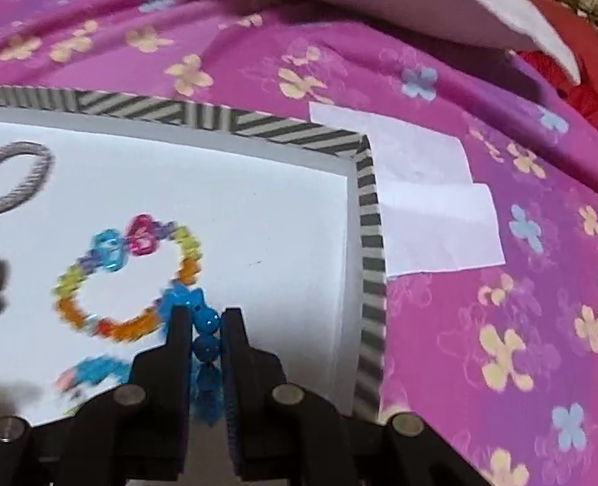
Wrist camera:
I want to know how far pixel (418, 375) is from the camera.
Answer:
19.4 cm.
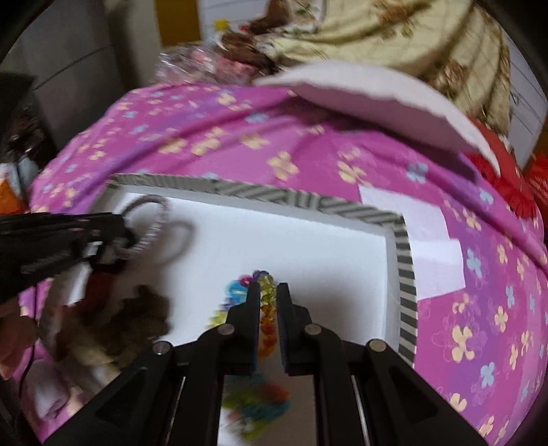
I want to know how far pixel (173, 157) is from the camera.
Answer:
27.6 cm.
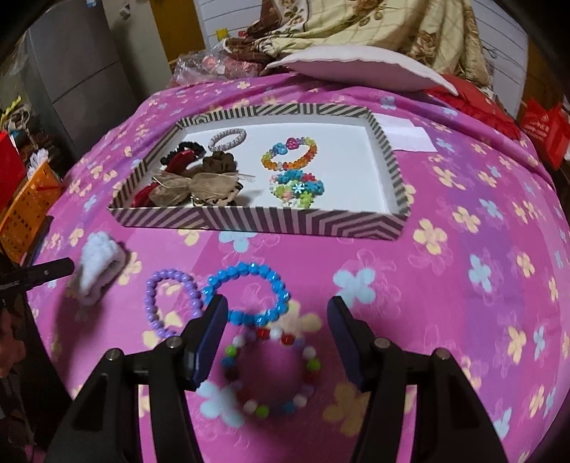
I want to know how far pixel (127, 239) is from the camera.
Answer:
23.1 cm.
